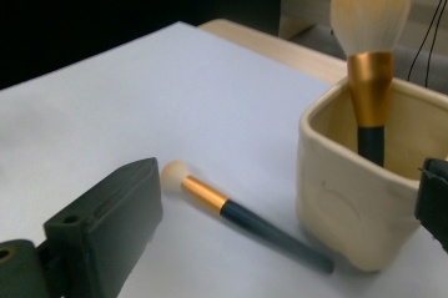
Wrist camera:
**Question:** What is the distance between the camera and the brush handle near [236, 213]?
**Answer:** 8.9 in.

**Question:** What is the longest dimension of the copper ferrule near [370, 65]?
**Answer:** 1.8 in.

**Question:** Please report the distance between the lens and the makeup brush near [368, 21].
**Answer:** 6.0 in.

